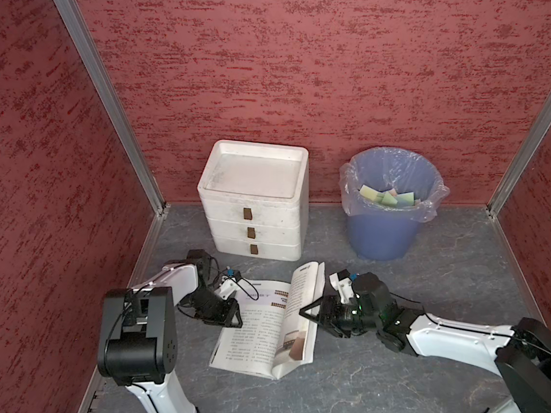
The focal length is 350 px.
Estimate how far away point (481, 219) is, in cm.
120.5
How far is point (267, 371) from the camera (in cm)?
84.6
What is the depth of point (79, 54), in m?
0.84
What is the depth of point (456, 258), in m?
1.10
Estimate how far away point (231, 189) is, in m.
0.93
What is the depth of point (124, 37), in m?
0.84
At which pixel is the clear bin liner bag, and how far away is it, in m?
(376, 169), 1.006 m
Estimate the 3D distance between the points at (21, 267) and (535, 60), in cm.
125.3
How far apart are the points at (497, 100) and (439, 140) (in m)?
0.18
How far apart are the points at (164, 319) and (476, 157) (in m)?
1.02
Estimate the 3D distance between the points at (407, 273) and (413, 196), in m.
0.23
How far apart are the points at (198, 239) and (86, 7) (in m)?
0.64
